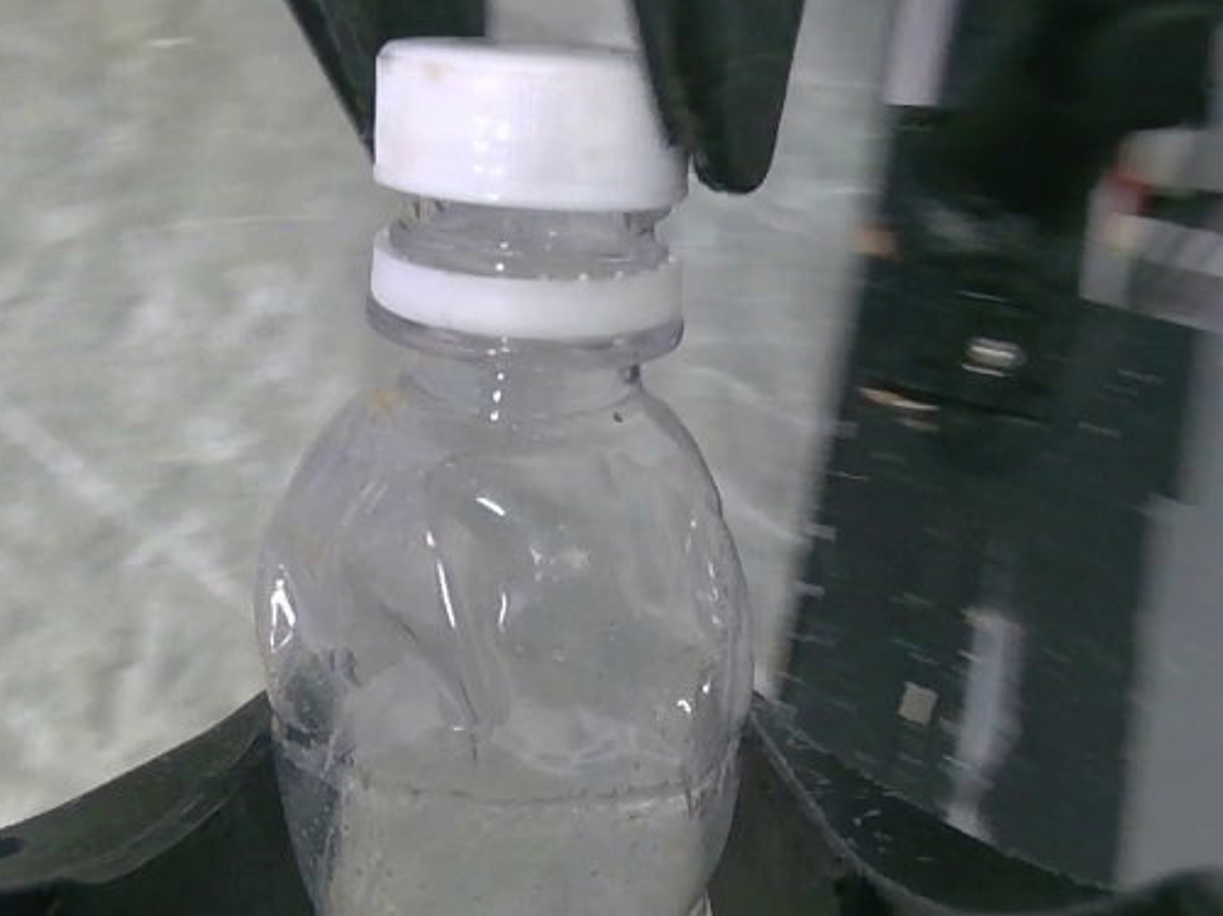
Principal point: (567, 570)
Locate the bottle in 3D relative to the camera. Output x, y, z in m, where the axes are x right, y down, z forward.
(-0.006, 0.005, 0.090)
